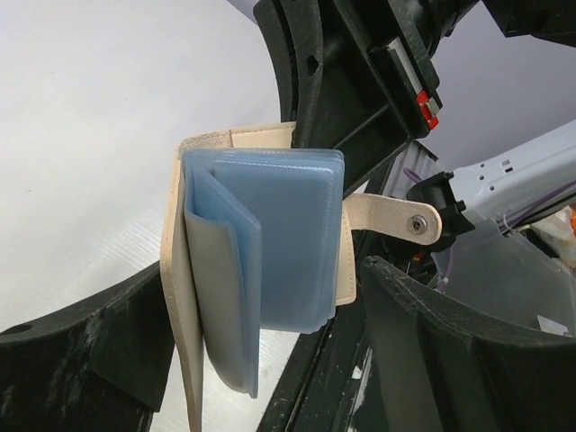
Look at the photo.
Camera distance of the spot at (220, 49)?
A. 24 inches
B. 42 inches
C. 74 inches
A
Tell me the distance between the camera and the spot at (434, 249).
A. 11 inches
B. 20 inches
B
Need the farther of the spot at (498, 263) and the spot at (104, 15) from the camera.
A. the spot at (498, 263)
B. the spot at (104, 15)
A
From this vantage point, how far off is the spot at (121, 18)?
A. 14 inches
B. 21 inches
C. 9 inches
B
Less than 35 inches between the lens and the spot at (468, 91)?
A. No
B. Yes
B
